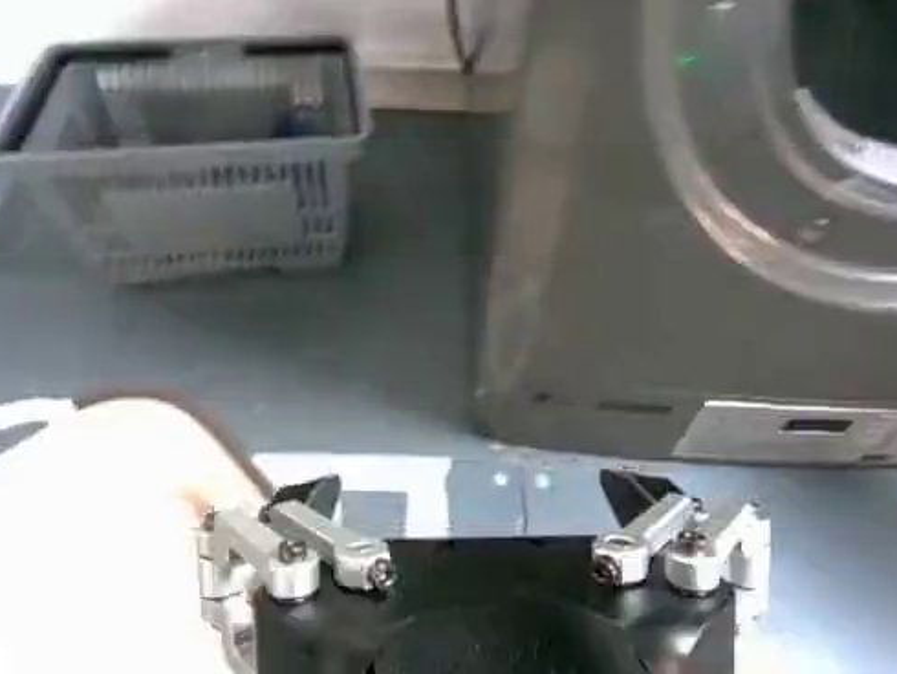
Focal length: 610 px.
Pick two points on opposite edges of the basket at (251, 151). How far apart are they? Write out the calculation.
Actual size: about 32.7 cm
Edge pixels: (173, 43), (179, 277)
Size in the image = sqrt((179 - 173)^2 + (277 - 43)^2) = 234 px
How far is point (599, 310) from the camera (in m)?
0.529
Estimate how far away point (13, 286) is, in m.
0.846
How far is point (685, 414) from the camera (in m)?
0.637
